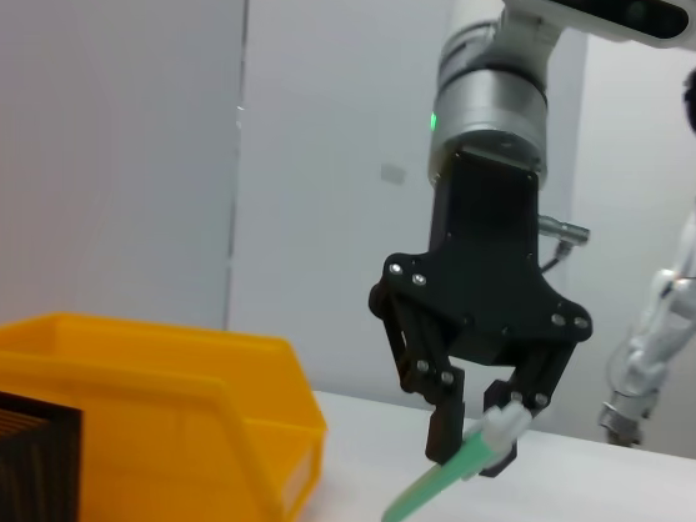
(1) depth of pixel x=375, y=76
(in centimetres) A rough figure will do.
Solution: 89 cm
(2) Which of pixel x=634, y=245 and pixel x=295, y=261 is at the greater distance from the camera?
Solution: pixel x=634, y=245
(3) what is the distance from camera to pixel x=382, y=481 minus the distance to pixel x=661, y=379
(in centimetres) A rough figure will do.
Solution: -125 cm
